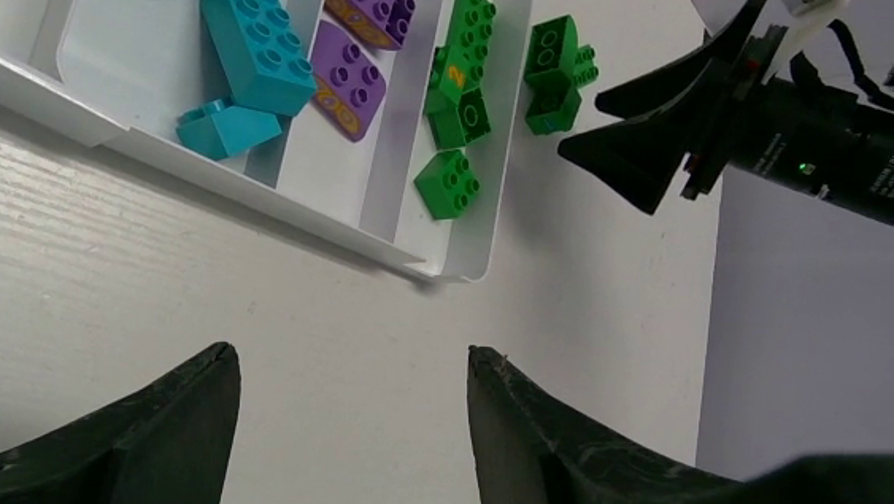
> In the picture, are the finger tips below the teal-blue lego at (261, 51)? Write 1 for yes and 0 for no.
1.
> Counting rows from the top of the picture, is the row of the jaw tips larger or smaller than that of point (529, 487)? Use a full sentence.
The row number is smaller for the jaw tips.
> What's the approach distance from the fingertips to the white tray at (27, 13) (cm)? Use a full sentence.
For the fingertips to be even with the white tray at (27, 13), the arm must advance 15.1 cm.
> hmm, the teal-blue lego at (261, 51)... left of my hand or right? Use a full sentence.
To grasp the teal-blue lego at (261, 51), the jaws have to slide left.
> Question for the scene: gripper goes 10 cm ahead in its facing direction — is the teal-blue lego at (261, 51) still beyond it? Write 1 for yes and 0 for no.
1
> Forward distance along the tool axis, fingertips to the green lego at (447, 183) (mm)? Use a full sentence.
Along the gripper's pointing direction, the green lego at (447, 183) lies ahead of the fingertips by 210 mm.
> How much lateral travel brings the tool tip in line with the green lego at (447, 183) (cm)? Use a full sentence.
Relative to the jaws, the side-to-side position of the green lego at (447, 183) is 4.8 cm right.
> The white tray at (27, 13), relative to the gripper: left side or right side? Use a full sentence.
In this image, the white tray at (27, 13) sits on the gripper's left.
